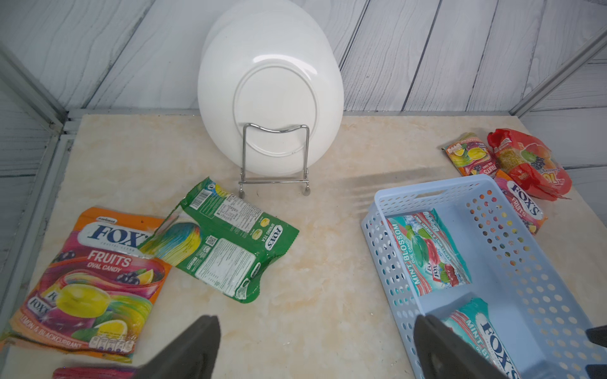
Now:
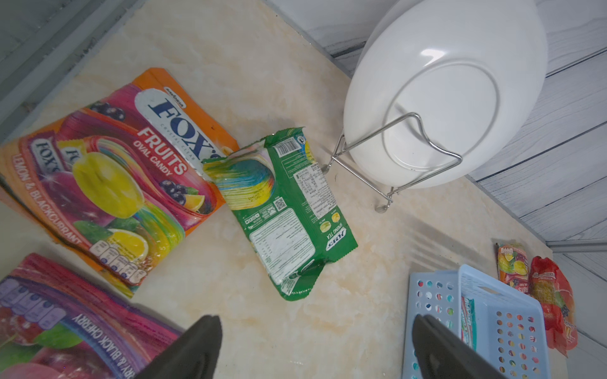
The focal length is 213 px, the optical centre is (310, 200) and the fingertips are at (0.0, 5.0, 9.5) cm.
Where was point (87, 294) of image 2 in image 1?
[101, 375]
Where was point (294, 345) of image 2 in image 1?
[276, 332]
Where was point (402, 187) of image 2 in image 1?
[305, 167]
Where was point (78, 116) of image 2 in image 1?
[48, 271]
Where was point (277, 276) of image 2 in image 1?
[229, 290]
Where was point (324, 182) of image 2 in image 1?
[243, 203]
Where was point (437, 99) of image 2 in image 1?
[261, 102]
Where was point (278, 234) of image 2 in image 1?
[219, 261]
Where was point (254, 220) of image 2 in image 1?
[194, 263]
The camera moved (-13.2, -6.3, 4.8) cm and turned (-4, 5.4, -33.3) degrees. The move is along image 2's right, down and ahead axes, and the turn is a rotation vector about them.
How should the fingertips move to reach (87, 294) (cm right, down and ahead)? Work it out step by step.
Match in image 1: (101, 375)
Lens distortion: small
Corrected for the turn = (101, 375) rotated by (4, -5.4, 33.3) degrees = (0, 213)
Disparity in x = 0 - 87 = -87 px
Pixels from centre = 0 - 310 = -310 px
Depth = (focal length * move right - pixels from centre * move ahead) / disparity = (213 * (-13.2) - (-310) * 4.8) / (-87) = (-2811.6 - (-1488)) / (-87) = -1323.6 / (-87) = 15.2 cm
Right of the camera: about -16.0 cm
Down from the camera: about 6.3 cm
Offset = (right, down, depth) - fingertips = (-16.0, 6.3, 15.2) - (0.0, 5.0, 9.5) = (-16.0, 1.3, 5.7) cm
Between the fingers? no
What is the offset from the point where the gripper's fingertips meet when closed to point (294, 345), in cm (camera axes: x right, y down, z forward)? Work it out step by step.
Match in image 1: (276, 332)
Lens distortion: small
Corrected for the turn = (276, 332) rotated by (4, -5.4, 33.3) degrees = (194, 272)
Disparity in x = 194 - 294 = -100 px
Pixels from centre = 194 - 310 = -116 px
Depth = (focal length * move right - pixels from centre * move ahead) / disparity = (213 * (-13.2) - (-116) * 4.8) / (-100) = (-2811.6 - (-556.8)) / (-100) = -2254.8 / (-100) = 22.5 cm
Right of the camera: about -1.7 cm
Down from the camera: about 14.3 cm
Offset = (right, down, depth) - fingertips = (-1.7, 14.3, 22.5) - (0.0, 5.0, 9.5) = (-1.7, 9.3, 13.0) cm
Between the fingers? no
